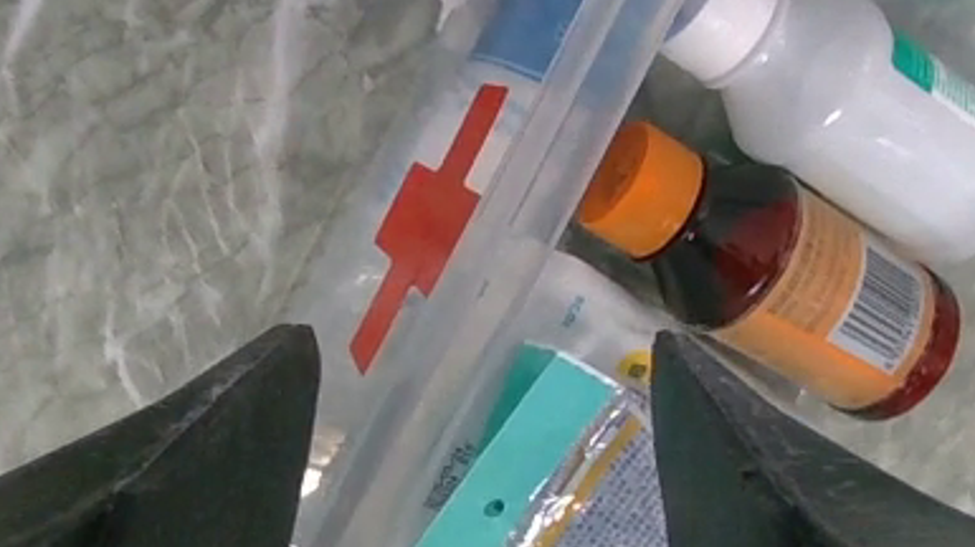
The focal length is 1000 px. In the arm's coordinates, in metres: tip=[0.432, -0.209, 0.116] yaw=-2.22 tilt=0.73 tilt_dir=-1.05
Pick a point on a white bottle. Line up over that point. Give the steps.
White bottle: at (831, 94)
Going straight down, the gripper lands at: (406, 233)
Error right in the picture: about 0.092 m
Error up in the picture: about 0.032 m
Picture right, in the arm's axes = (cos(yaw), sin(yaw)) = (cos(-2.22), sin(-2.22)) = (-0.605, -0.797)
Picture up, in the arm's axes = (-sin(yaw), cos(yaw)) = (0.797, -0.605)
Move = error right * picture right + error up * picture up = 0.092 * (-0.605, -0.797) + 0.032 * (0.797, -0.605) = (-0.030, -0.093) m
Target = tip + move = (0.432, -0.209) + (-0.030, -0.093) = (0.402, -0.302) m
Distance to move = sqrt((-0.030)^2 + (-0.093)^2) = 0.098 m
Lined up before moving (within 0.02 m)? 0.098 >= 0.02, so no
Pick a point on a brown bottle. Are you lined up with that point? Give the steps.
Brown bottle: at (763, 267)
Going straight down, the gripper lands at: (406, 233)
Error right in the picture: about 0.075 m
Error up in the picture: about -0.007 m
Picture right, in the arm's axes = (cos(yaw), sin(yaw)) = (cos(-2.22), sin(-2.22)) = (-0.605, -0.797)
Picture up, in the arm's axes = (-sin(yaw), cos(yaw)) = (0.797, -0.605)
Move = error right * picture right + error up * picture up = 0.075 * (-0.605, -0.797) + (-0.007) * (0.797, -0.605) = (-0.051, -0.056) m
Target = tip + move = (0.432, -0.209) + (-0.051, -0.056) = (0.381, -0.265) m
Distance to move = sqrt((-0.051)^2 + (-0.056)^2) = 0.076 m
Lined up (within 0.02 m)? 0.076 >= 0.02, so no
